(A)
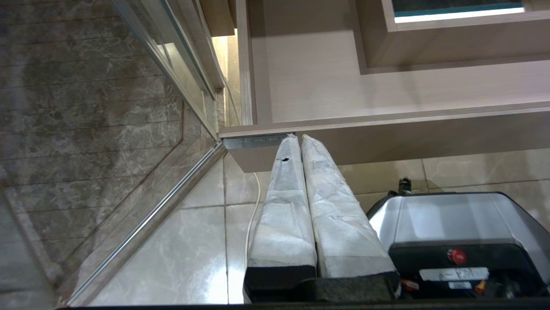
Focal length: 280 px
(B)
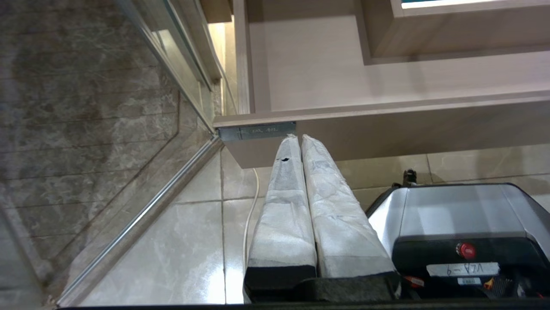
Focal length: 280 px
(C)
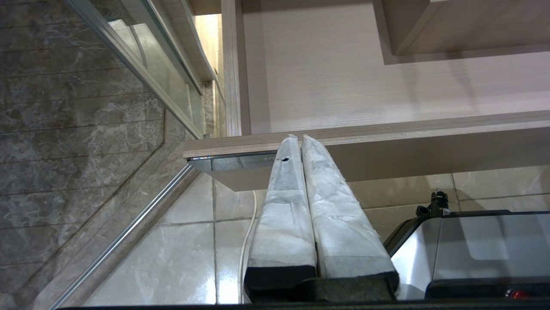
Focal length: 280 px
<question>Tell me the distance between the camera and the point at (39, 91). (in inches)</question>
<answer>Roughly 25.5 inches</answer>
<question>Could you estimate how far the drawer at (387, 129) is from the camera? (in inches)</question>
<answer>Roughly 8.8 inches</answer>
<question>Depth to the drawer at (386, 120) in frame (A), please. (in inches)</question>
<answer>Roughly 13.6 inches</answer>
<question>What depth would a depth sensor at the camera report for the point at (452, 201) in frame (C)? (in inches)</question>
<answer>Roughly 23.3 inches</answer>
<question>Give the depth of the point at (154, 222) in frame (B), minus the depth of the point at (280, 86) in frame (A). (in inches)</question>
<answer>4.2 inches</answer>
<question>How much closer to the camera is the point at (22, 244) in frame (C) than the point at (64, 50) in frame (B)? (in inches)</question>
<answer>8.1 inches</answer>
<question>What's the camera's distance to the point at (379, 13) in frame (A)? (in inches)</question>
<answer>Roughly 18.7 inches</answer>
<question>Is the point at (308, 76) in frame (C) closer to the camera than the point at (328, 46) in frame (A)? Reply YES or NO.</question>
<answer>YES</answer>
